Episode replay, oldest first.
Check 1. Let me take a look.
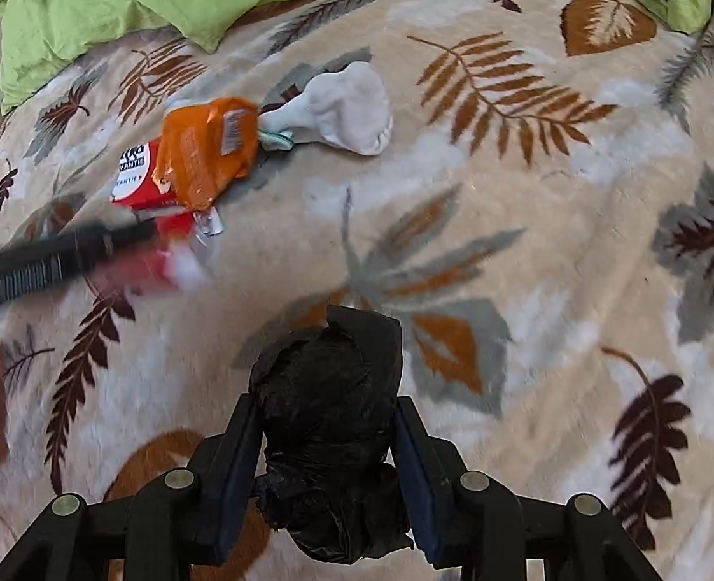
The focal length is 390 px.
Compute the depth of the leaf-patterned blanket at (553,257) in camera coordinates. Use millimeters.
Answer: Around 207 millimetres.
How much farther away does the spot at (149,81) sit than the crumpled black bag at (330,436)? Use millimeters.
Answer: Around 235 millimetres.
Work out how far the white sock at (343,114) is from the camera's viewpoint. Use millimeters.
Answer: Around 222 millimetres.
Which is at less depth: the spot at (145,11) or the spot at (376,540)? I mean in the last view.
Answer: The spot at (376,540).
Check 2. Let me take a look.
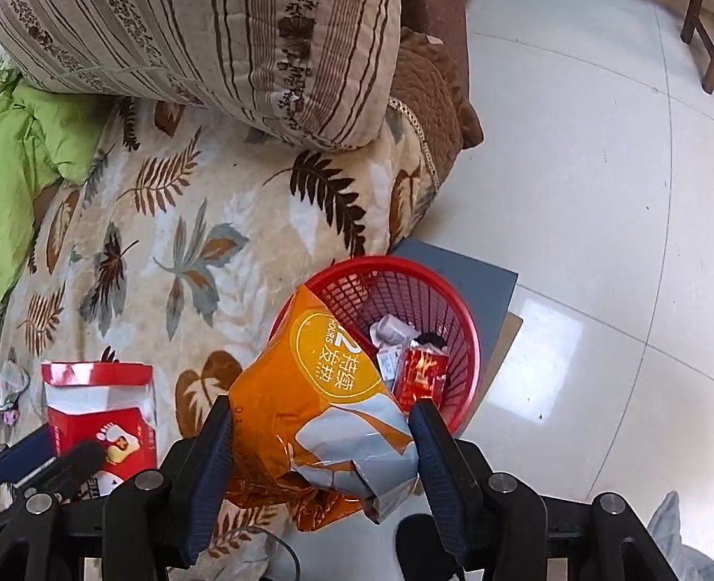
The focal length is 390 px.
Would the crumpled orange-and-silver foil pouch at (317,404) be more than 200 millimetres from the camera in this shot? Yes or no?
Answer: No.
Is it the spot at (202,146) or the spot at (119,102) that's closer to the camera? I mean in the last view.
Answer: The spot at (202,146).
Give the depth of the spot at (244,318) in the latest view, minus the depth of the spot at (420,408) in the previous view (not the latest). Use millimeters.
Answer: 226 millimetres.
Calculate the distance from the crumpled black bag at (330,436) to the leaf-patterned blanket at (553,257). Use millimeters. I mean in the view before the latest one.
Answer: Around 169 millimetres.
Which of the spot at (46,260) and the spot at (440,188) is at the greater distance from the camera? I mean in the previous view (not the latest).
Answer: The spot at (440,188).
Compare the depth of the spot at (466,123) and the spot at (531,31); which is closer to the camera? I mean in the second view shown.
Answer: The spot at (466,123).
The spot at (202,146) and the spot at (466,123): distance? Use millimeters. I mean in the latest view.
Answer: Around 416 millimetres.
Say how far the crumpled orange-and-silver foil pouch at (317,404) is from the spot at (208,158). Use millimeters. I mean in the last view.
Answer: Around 518 millimetres.
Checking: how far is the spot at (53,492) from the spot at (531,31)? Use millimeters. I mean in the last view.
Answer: Around 1474 millimetres.
